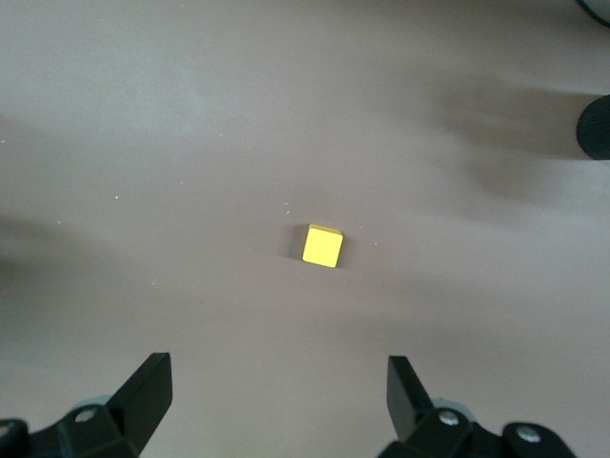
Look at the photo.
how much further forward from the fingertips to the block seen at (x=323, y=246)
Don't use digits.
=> Thirty-eight centimetres
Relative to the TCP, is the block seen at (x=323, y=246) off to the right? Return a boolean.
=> True
